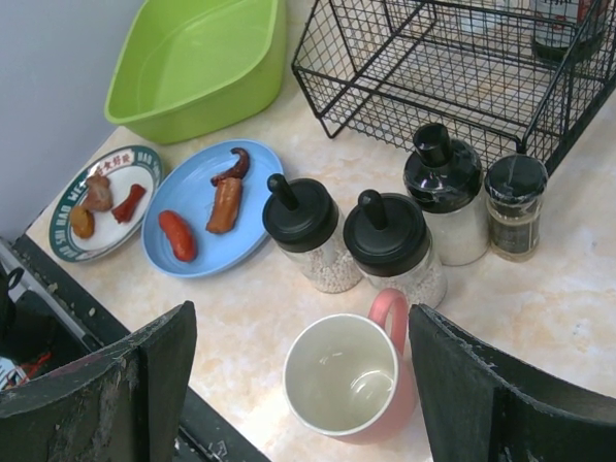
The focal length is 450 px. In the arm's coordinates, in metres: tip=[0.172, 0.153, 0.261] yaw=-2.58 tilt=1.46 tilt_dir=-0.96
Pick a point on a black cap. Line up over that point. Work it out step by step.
Black cap: at (388, 239)
Spot straight below the gripper: (427, 442)
Error right in the image ~ 0.006 m, ignoring height (the point only appears left of the landing spot because of the viewpoint)
Error up in the image ~ 0.118 m
Image right, in the arm's axes = (cos(yaw), sin(yaw)) = (cos(-2.58), sin(-2.58)) = (-0.846, -0.533)
Image up, in the arm's axes = (-sin(yaw), cos(yaw)) = (0.533, -0.846)
Move = error right * image right + error up * image up = 0.006 * (-0.846, -0.533) + 0.118 * (0.533, -0.846) = (0.058, -0.103) m
Target = tip + move = (0.172, 0.153) + (0.058, -0.103) = (0.230, 0.050) m
Length of the move = sqrt(0.058**2 + (-0.103)**2) = 0.118 m
Already lined up (within 0.02 m)? 0.118 >= 0.02, so no
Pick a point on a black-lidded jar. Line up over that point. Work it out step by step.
Black-lidded jar: at (515, 183)
Spot straight below the gripper: (427, 442)
Error right in the image ~ 0.099 m
Error up in the image ~ 0.146 m
Image right, in the arm's axes = (cos(yaw), sin(yaw)) = (cos(-2.58), sin(-2.58)) = (-0.846, -0.533)
Image up, in the arm's axes = (-sin(yaw), cos(yaw)) = (0.533, -0.846)
Move = error right * image right + error up * image up = 0.099 * (-0.846, -0.533) + 0.146 * (0.533, -0.846) = (-0.006, -0.176) m
Target = tip + move = (0.172, 0.153) + (-0.006, -0.176) = (0.166, -0.023) m
Length of the move = sqrt((-0.006)**2 + (-0.176)**2) = 0.176 m
Already lined up (within 0.02 m)? 0.176 >= 0.02, so no
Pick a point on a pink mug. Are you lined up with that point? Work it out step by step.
Pink mug: at (348, 381)
Spot straight below the gripper: (427, 442)
Error right in the image ~ -0.057 m
Error up in the image ~ 0.049 m
Image right, in the arm's axes = (cos(yaw), sin(yaw)) = (cos(-2.58), sin(-2.58)) = (-0.846, -0.533)
Image up, in the arm's axes = (-sin(yaw), cos(yaw)) = (0.533, -0.846)
Move = error right * image right + error up * image up = -0.057 * (-0.846, -0.533) + 0.049 * (0.533, -0.846) = (0.074, -0.011) m
Target = tip + move = (0.172, 0.153) + (0.074, -0.011) = (0.246, 0.142) m
Length of the move = sqrt(0.074**2 + (-0.011)**2) = 0.075 m
Lined up (within 0.02 m)? 0.075 >= 0.02, so no
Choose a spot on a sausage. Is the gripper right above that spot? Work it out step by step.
Sausage: at (172, 224)
Spot straight below the gripper: (427, 442)
Error right in the image ~ -0.268 m
Error up in the image ~ 0.260 m
Image right, in the arm's axes = (cos(yaw), sin(yaw)) = (cos(-2.58), sin(-2.58)) = (-0.846, -0.533)
Image up, in the arm's axes = (-sin(yaw), cos(yaw)) = (0.533, -0.846)
Move = error right * image right + error up * image up = -0.268 * (-0.846, -0.533) + 0.260 * (0.533, -0.846) = (0.365, -0.077) m
Target = tip + move = (0.172, 0.153) + (0.365, -0.077) = (0.537, 0.076) m
Length of the move = sqrt(0.365**2 + (-0.077)**2) = 0.373 m
Lined up (within 0.02 m)? 0.373 >= 0.02, so no
